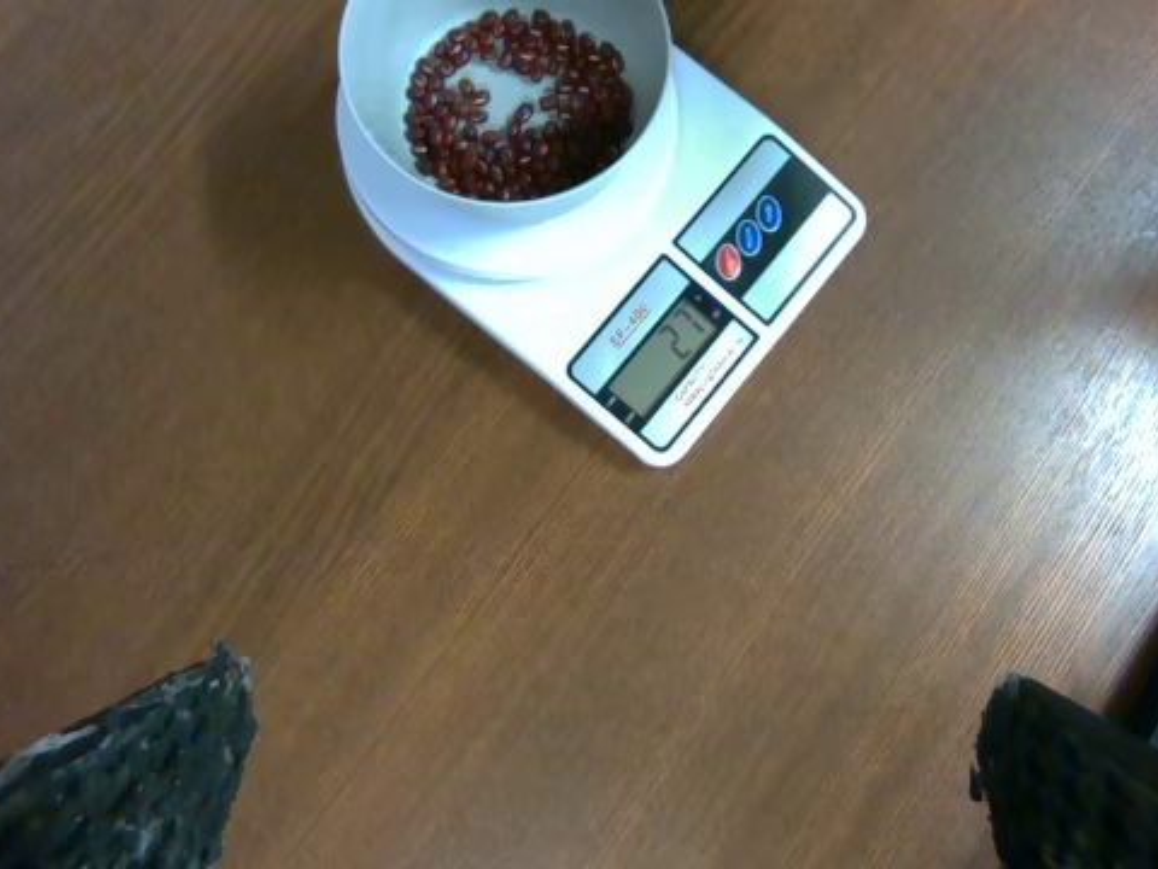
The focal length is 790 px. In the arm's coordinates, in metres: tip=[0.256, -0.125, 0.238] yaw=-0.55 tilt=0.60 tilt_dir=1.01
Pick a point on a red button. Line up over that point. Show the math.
Red button: at (732, 264)
Spot straight below the gripper: (622, 596)
Error right in the image ≈ 0.047 m
Error up in the image ≈ 0.144 m
Image right, in the arm's axes = (cos(yaw), sin(yaw)) = (cos(-0.55), sin(-0.55)) = (0.853, -0.523)
Image up, in the arm's axes = (-sin(yaw), cos(yaw)) = (0.523, 0.853)
Move = error right × image right + error up × image up = 0.047 × (0.853, -0.523) + 0.144 × (0.523, 0.853) = (0.115, 0.098) m
Target = tip + move = (0.256, -0.125) + (0.115, 0.098) = (0.371, -0.027) m
Length of the move = √(0.115² + 0.098²) = 0.151 m
Lined up already (within 0.02 m)? 0.151 ≥ 0.02, so no
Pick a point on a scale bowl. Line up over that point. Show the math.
Scale bowl: at (367, 59)
Spot straight below the gripper: (622, 596)
Error right in the image ≈ -0.097 m
Error up in the image ≈ 0.201 m
Image right, in the arm's axes = (cos(yaw), sin(yaw)) = (cos(-0.55), sin(-0.55)) = (0.853, -0.523)
Image up, in the arm's axes = (-sin(yaw), cos(yaw)) = (0.523, 0.853)
Move = error right × image right + error up × image up = -0.097 × (0.853, -0.523) + 0.201 × (0.523, 0.853) = (0.022, 0.222) m
Target = tip + move = (0.256, -0.125) + (0.022, 0.222) = (0.278, 0.097) m
Length of the move = √(0.022² + 0.222²) = 0.223 m
Lined up already (within 0.02 m)? 0.223 ≥ 0.02, so no
